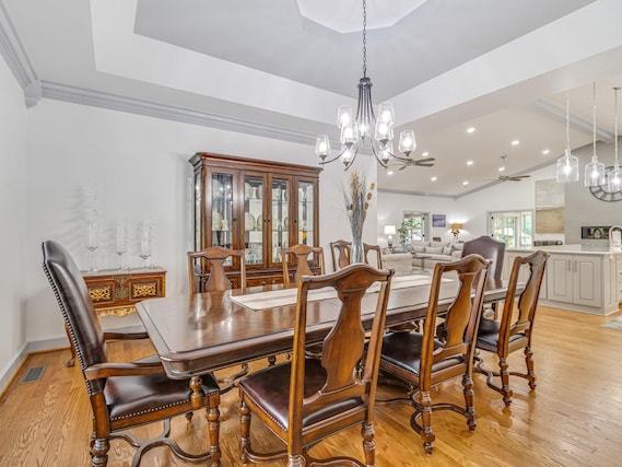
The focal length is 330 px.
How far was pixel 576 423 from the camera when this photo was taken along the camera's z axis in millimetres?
2061

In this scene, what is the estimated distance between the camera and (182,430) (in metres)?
1.91

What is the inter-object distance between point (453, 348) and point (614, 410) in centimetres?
135

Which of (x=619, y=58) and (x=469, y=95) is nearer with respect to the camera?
(x=619, y=58)

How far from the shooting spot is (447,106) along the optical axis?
3.62 metres

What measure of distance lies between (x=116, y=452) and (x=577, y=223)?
11.4m

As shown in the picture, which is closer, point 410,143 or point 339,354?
point 339,354

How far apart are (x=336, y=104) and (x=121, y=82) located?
2.37 meters

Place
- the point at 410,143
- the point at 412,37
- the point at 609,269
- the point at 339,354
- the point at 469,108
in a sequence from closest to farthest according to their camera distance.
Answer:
the point at 339,354 → the point at 410,143 → the point at 412,37 → the point at 469,108 → the point at 609,269

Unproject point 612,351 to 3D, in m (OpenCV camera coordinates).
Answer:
(2.92, 1.15, 3.30)

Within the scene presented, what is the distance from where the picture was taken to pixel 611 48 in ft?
8.23

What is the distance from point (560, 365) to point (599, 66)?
2.52 meters

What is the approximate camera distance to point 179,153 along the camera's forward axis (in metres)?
3.72

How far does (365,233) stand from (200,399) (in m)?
4.20

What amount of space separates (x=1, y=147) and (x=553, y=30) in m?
4.39

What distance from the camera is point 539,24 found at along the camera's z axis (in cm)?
277

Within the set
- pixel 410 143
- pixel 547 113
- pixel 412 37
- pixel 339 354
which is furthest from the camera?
pixel 547 113

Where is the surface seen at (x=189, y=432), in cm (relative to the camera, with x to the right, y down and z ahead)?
(-71, 117, 190)

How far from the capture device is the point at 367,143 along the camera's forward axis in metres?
5.22

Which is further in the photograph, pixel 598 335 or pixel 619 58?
pixel 598 335

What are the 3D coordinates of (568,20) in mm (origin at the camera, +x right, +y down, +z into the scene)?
(2028, -1680, 2666)

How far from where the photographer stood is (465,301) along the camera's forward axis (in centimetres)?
183

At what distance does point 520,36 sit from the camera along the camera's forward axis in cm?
293
